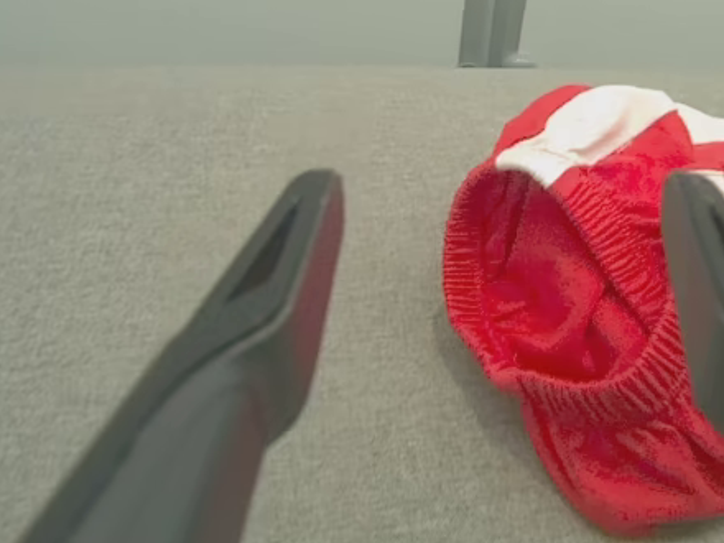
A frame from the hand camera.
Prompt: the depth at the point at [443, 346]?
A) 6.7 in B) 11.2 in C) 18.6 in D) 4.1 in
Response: B

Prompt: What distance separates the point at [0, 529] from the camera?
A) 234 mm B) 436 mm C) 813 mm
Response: A

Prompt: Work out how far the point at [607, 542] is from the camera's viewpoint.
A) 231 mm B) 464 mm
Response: A

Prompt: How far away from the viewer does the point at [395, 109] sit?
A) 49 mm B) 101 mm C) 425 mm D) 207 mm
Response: C

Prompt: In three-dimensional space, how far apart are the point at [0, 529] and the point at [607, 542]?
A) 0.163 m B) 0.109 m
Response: A

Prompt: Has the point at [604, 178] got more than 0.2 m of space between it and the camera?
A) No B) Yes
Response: B

